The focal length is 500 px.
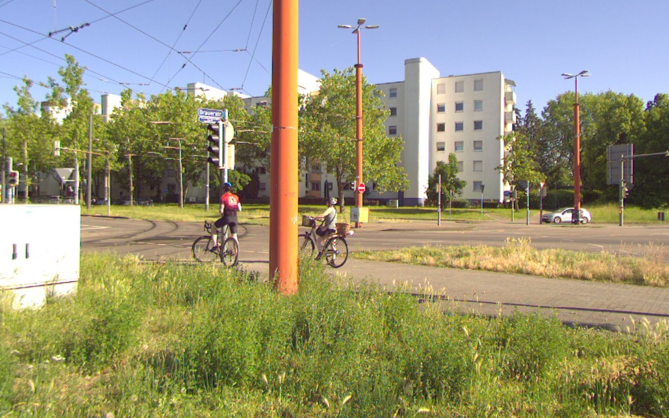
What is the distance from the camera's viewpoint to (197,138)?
57837mm

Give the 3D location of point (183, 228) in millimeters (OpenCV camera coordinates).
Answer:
(-8064, 1016, 26095)

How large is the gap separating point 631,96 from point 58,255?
87.5 metres

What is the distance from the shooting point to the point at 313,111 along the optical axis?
55.1 metres

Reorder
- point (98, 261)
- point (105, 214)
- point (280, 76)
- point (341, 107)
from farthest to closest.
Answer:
point (341, 107), point (105, 214), point (98, 261), point (280, 76)

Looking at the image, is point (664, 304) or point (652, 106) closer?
point (664, 304)

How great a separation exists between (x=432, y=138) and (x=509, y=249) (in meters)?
63.4

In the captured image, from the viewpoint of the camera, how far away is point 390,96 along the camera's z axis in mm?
76776

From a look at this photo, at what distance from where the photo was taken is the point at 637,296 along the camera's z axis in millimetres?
8108

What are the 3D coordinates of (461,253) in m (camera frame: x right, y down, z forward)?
(3.18, 1.06, 12.70)

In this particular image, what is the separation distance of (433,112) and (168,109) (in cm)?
3864

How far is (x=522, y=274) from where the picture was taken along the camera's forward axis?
1029 centimetres

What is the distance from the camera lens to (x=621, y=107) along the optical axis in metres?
76.5

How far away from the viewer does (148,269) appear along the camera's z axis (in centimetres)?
777

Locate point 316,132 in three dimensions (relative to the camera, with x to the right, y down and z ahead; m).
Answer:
(-1.95, -7.82, 52.26)

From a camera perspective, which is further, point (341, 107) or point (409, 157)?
point (409, 157)

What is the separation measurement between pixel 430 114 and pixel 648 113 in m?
27.1

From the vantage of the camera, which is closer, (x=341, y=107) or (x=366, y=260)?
(x=366, y=260)

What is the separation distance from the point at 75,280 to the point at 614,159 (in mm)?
44619

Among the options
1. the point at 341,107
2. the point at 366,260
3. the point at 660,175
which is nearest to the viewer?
the point at 366,260

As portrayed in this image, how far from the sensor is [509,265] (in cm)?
1149

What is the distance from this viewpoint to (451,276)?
9887 mm

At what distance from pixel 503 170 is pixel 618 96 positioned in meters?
31.1
